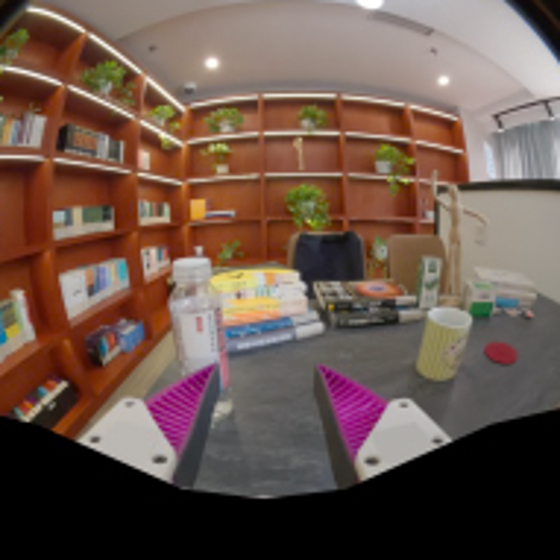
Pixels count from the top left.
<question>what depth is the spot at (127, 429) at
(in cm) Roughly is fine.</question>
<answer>7</answer>
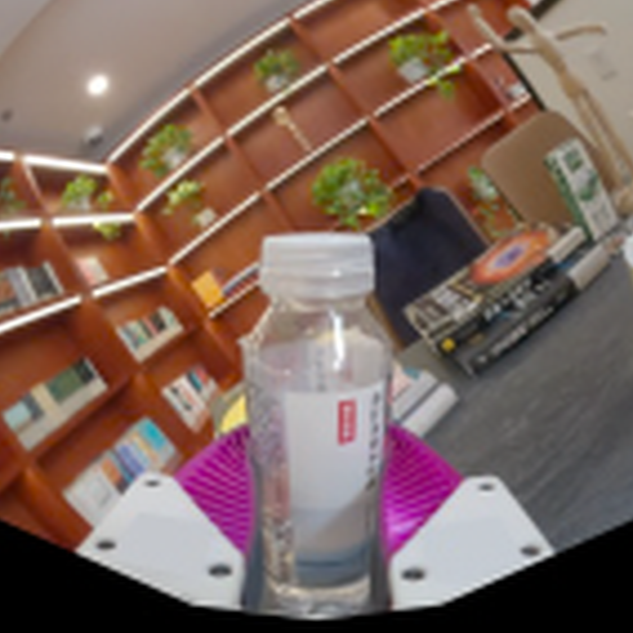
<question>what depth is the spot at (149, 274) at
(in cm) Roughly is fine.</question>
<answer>229</answer>
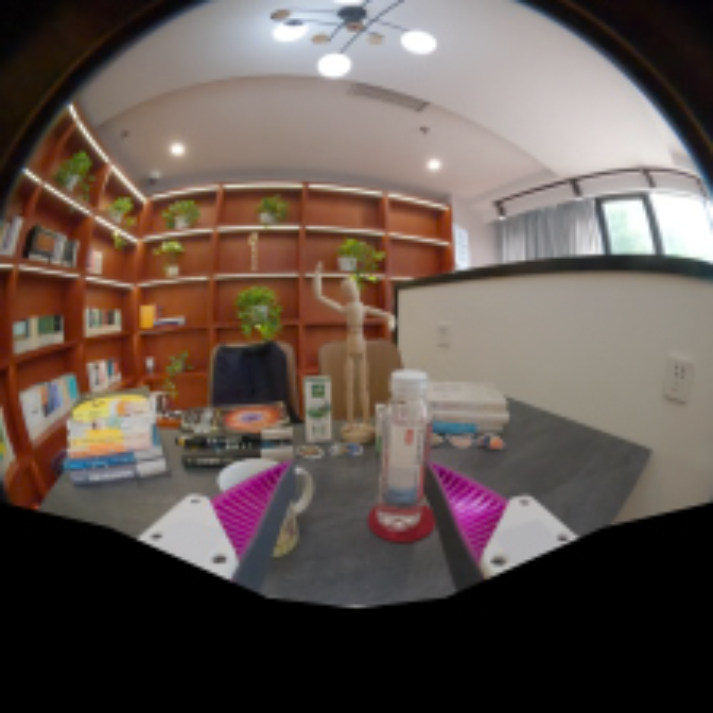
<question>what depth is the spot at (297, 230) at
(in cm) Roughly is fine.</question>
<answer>231</answer>
